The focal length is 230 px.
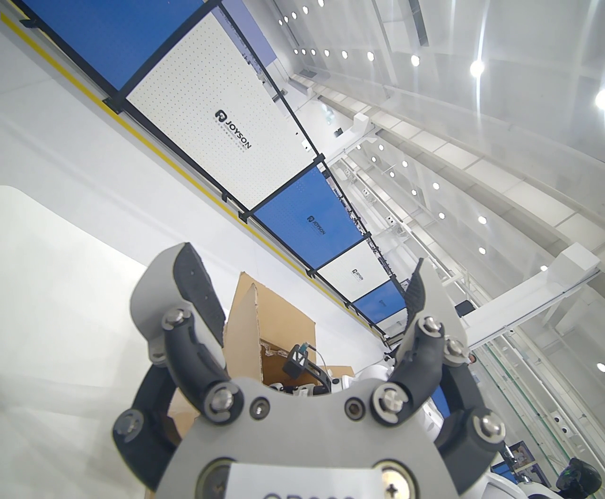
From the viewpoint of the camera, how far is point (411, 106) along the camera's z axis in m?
5.22

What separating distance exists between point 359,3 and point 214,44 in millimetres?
4634

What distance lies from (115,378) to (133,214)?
1356 mm

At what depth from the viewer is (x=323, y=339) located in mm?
2650

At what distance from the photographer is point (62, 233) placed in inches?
15.69

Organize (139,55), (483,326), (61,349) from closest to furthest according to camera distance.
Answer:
(61,349) < (139,55) < (483,326)

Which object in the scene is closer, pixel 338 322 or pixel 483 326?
pixel 338 322

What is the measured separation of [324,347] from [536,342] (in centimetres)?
671.1

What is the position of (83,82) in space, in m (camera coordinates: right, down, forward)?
(-1.815, -1.354, 1.652)

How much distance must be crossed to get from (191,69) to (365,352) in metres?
4.25

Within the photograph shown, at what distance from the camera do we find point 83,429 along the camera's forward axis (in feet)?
0.91

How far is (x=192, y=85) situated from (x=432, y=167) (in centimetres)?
565.7

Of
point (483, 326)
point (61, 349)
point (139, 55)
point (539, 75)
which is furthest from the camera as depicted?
point (483, 326)

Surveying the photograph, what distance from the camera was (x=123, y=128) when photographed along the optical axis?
1.77 m

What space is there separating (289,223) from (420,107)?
461.7 cm

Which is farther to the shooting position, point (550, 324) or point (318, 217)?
point (550, 324)

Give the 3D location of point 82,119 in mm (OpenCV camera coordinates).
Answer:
(-1551, -892, 1428)

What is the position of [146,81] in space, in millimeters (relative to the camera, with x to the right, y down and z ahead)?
(-1352, -1412, 1783)

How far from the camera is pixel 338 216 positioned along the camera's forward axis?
3.03 metres

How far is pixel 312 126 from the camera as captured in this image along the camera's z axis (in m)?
5.72

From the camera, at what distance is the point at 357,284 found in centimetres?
402.4

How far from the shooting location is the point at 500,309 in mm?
4711

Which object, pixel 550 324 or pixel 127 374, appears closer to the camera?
pixel 127 374
